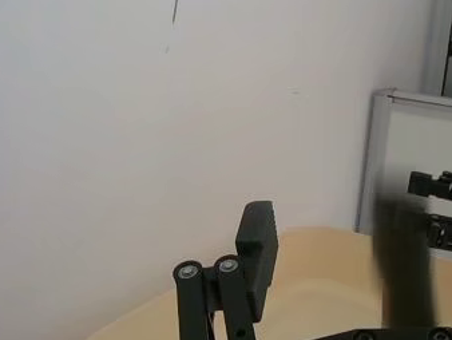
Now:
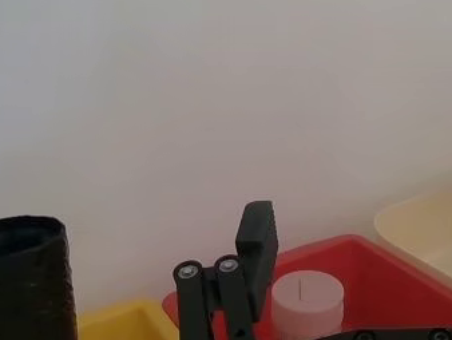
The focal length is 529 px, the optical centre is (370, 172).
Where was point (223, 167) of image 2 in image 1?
out of view
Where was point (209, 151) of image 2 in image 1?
out of view
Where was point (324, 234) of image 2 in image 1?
out of view
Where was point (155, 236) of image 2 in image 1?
out of view
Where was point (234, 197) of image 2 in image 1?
out of view
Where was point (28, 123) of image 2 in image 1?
out of view
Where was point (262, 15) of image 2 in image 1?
out of view
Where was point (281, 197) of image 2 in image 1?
out of view
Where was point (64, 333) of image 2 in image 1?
out of view
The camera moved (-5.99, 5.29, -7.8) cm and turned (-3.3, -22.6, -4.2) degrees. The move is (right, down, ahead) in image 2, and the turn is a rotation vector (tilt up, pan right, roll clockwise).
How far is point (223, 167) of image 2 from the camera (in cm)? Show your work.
Match in image 1: out of view, so can't triangulate
Estimated depth ~ 42.4 cm
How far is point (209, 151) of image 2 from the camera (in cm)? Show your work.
Match in image 1: out of view, so can't triangulate
Estimated depth ~ 41.0 cm
